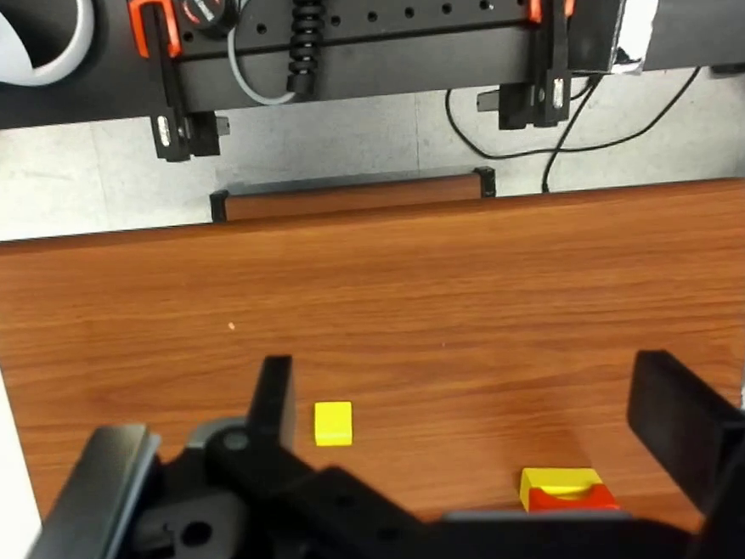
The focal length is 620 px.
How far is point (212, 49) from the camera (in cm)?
44.0
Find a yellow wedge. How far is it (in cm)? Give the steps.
Location: (332, 422)
Edges: (333, 401), (333, 446)
Size in the image = 446 - 401 = 45 px
Real size ≈ 3.8 cm
Depth = focal length * real size / size in the image = 620 * 3.8 / 45 = 52.4 cm
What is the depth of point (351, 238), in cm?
48.1
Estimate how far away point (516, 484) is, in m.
0.551
